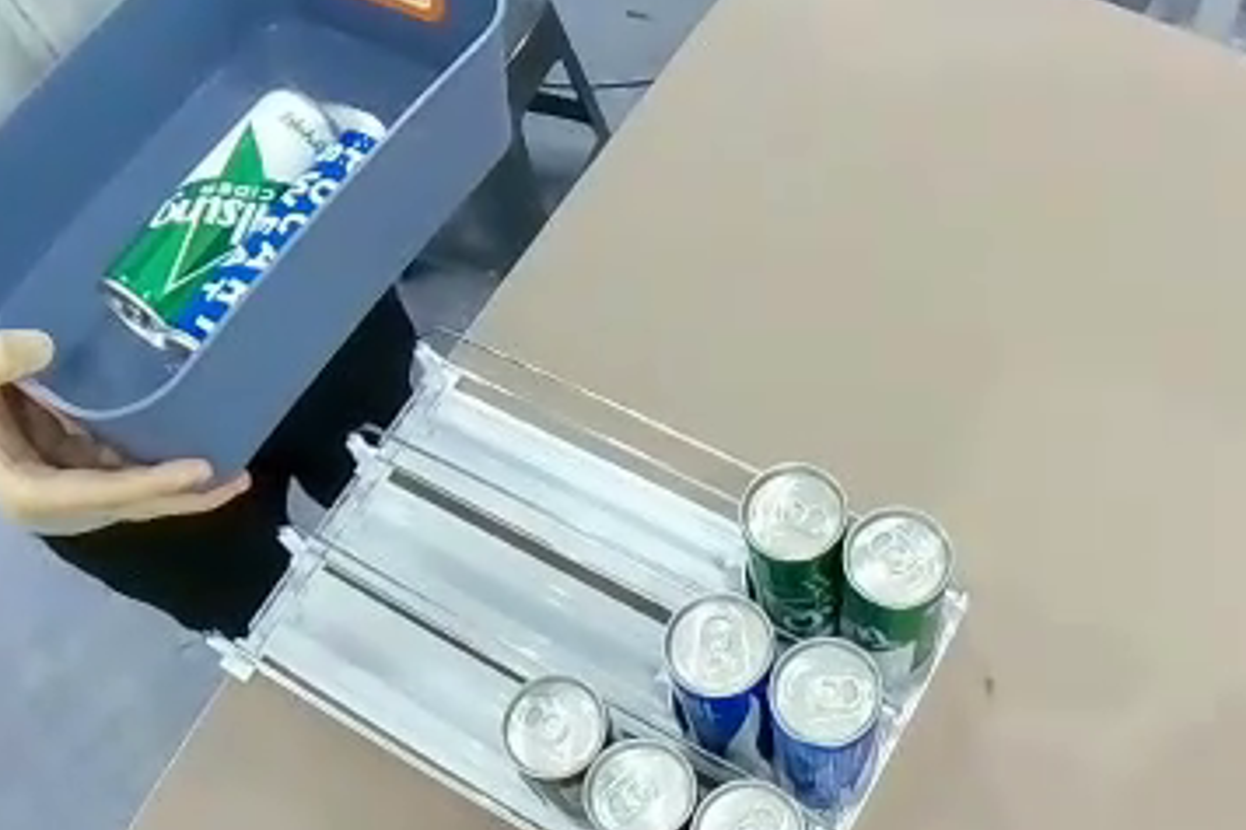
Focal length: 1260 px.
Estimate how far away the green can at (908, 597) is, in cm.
59.1
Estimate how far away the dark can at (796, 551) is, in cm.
58.7
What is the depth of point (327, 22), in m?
0.625
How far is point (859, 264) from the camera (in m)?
0.822
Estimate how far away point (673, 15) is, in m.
2.197
